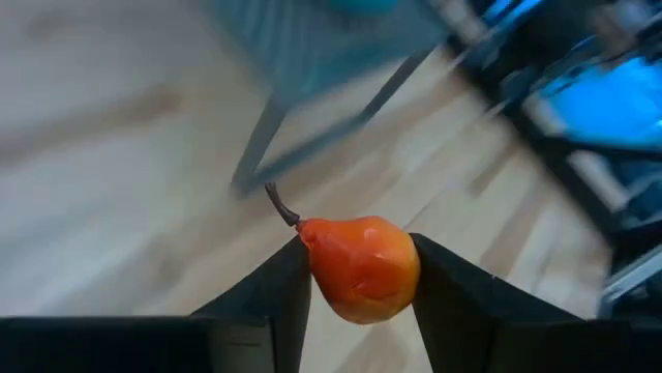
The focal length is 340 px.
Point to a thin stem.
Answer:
(278,204)

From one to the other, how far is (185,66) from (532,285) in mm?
474

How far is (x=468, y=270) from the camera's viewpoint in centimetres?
7.7

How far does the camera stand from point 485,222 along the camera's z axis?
0.43m

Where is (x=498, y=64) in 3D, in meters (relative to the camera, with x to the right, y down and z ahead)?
(0.279, -0.211, 0.563)

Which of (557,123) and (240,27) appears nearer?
(240,27)

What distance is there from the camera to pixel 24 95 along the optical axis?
249 millimetres

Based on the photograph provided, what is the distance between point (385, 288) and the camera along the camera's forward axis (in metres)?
0.09

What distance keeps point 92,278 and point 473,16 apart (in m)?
0.76

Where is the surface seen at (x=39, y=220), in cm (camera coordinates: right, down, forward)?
(-19.5, 2.0, 22.0)

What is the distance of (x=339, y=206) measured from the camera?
33.8 centimetres

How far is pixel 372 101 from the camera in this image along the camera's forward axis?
408mm

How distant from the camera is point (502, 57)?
1.824ft

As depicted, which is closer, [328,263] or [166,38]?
[328,263]

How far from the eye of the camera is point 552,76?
537 millimetres

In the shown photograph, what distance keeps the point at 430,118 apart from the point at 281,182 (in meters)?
0.26

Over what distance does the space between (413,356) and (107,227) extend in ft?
0.90

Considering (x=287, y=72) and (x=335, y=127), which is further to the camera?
(x=335, y=127)
